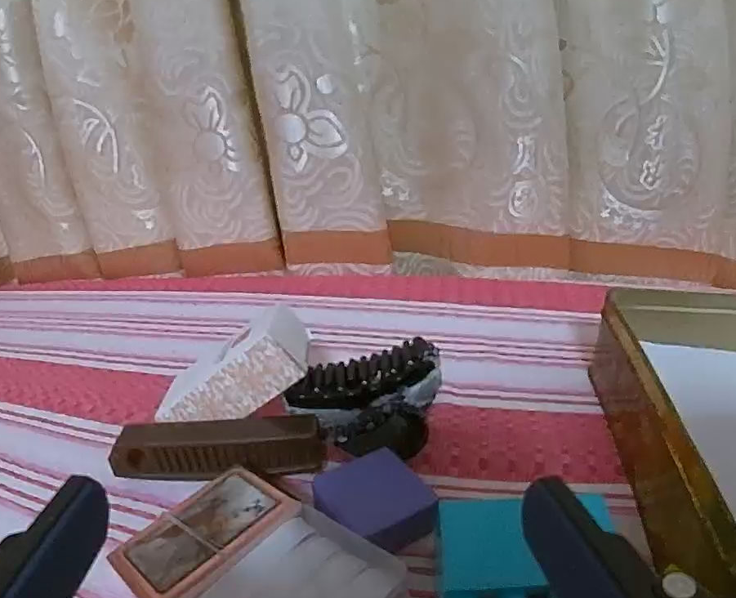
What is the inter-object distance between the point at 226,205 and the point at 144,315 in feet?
0.377

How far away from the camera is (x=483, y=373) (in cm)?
29.2

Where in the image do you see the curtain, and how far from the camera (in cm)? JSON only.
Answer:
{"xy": [327, 25], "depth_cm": 32.1}

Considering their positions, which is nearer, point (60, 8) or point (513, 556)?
point (513, 556)

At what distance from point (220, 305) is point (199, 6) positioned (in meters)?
0.239

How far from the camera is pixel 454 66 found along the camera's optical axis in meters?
0.348

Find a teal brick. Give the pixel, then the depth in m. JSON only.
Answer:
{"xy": [498, 568], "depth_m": 0.139}

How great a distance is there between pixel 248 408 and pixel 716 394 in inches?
10.67

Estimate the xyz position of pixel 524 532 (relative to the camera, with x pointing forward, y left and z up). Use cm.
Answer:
(10.2, -3.7, -5.2)

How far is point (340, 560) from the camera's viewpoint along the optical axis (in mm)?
155

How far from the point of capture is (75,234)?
0.432 metres

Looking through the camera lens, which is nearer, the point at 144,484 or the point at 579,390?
the point at 144,484

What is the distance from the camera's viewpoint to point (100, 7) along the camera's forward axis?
1.096 feet

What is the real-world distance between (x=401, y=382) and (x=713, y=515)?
141 millimetres

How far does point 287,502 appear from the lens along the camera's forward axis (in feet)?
0.589

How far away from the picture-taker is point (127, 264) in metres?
0.443

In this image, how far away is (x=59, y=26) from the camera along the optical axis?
33.1 centimetres

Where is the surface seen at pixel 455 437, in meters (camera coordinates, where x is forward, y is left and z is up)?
(0.243, -0.045, -0.069)

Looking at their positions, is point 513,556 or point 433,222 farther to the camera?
point 433,222
